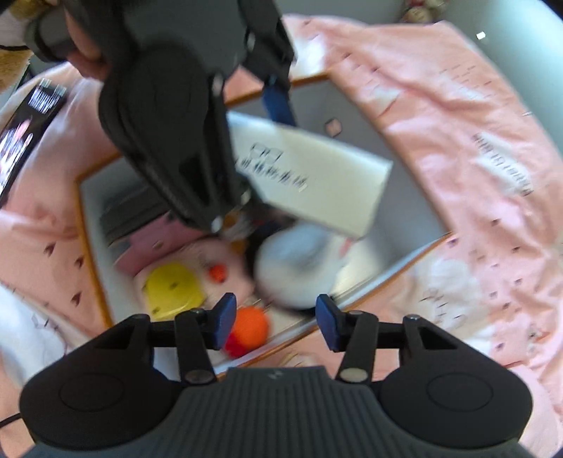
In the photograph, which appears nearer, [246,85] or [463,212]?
[246,85]

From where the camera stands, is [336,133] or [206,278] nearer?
[206,278]

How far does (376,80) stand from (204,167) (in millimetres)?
483

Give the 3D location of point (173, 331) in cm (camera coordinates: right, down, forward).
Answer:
(-3.7, 3.2, 8.3)

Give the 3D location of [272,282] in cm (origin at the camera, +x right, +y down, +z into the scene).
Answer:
(-0.5, 4.0, 24.0)

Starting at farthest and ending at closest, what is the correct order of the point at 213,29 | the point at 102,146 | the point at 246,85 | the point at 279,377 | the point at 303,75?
the point at 303,75
the point at 246,85
the point at 102,146
the point at 213,29
the point at 279,377

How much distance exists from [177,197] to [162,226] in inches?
5.77

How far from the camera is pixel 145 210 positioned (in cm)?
22.7

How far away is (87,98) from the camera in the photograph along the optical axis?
0.625 ft

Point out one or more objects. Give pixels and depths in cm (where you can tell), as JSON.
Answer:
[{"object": "box", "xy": [88, 247], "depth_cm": 18.7}, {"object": "case", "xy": [317, 176], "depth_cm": 15.7}, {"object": "dark phone", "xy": [28, 123]}, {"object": "pink pouch", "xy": [151, 247], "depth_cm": 23.1}, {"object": "white plush toy", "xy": [296, 268], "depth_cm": 23.6}, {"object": "orange crochet ball", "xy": [250, 328], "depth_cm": 23.7}]

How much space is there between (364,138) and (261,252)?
0.543 ft

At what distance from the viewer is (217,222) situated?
0.116 metres

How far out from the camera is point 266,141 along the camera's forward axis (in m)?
0.164

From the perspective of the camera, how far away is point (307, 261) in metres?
0.236

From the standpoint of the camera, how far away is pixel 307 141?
15.9 centimetres

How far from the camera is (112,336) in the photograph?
0.225ft

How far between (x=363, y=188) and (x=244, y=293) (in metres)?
0.166

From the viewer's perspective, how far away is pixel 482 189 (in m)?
0.371
